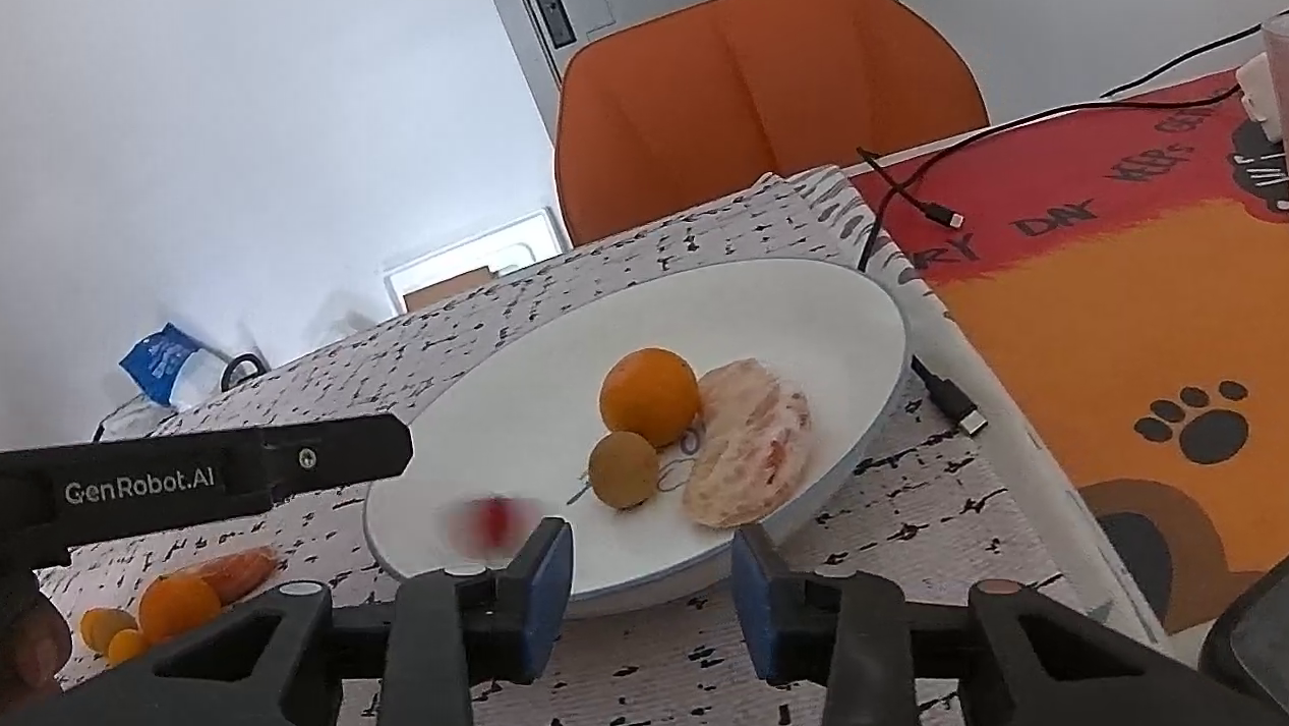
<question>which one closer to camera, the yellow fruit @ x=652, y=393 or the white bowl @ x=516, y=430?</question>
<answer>the yellow fruit</answer>
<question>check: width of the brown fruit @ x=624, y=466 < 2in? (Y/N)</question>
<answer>Y</answer>
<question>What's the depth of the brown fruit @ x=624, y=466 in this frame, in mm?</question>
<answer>It's 253mm away.</answer>
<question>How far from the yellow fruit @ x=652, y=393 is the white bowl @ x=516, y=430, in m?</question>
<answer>Looks like 0.074m.</answer>
